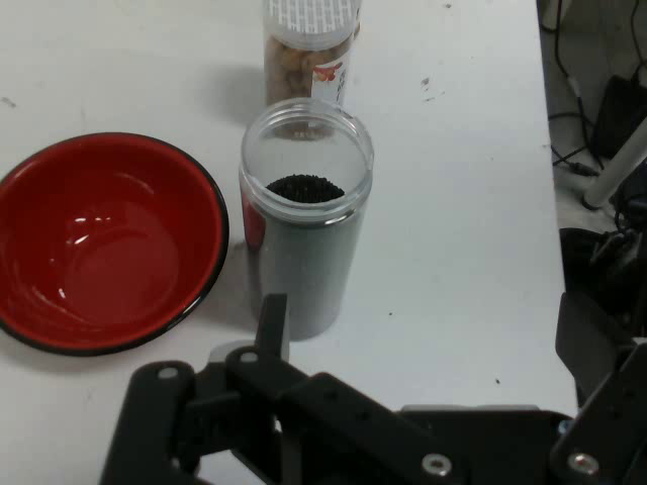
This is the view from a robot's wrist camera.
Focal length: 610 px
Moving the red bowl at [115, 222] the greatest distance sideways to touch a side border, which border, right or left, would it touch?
Right

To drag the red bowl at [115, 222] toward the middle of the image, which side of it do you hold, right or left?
Right

